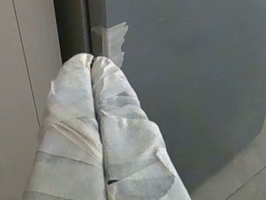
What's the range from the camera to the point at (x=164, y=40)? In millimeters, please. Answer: Around 761mm.
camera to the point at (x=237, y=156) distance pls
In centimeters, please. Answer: Somewhere near 135.2cm.
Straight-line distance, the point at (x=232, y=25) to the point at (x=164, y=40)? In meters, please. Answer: Approximately 0.227m.
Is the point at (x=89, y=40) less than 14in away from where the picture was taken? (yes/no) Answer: no
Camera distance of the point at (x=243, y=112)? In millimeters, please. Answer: 1212mm, roughly.
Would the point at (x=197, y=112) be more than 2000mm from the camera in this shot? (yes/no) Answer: no
